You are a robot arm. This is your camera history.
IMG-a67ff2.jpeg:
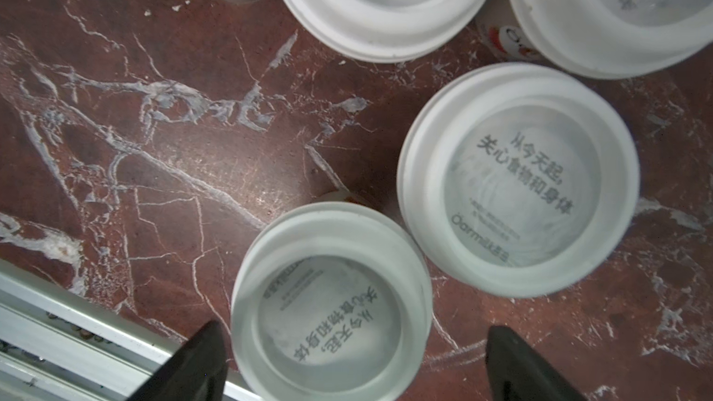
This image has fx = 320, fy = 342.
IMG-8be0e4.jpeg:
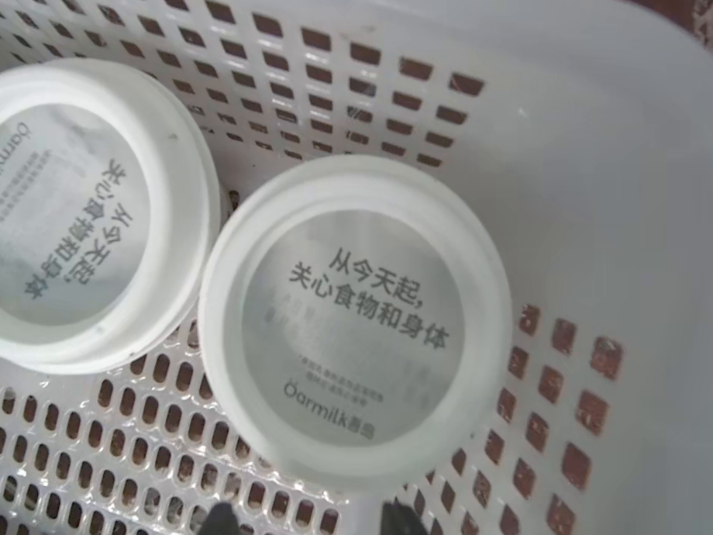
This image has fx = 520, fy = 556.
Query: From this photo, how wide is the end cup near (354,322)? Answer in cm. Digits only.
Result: 6.8
